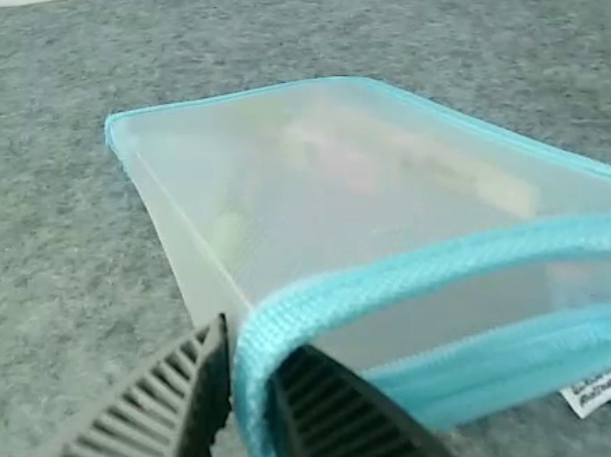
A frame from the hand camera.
[INFO] camera-to-spot at (144, 333) distance (meters): 0.227
[INFO] viewer distance to the spot at (595, 125) (meters): 0.297
[INFO] the spot at (608, 63) camera depth (meters): 0.328
[INFO] the spot at (595, 125) ↔ the spot at (606, 83) distance (meters): 0.035
[INFO] farther target (the spot at (204, 414), the spot at (169, 150)): spot at (169, 150)
[INFO] the spot at (169, 150) distance from the spot at (47, 416) (meters): 0.117
[INFO] spatial distance the spot at (144, 333) to the spot at (204, 414) (meters): 0.129
[INFO] the spot at (606, 83) depth estimate (meters): 0.317
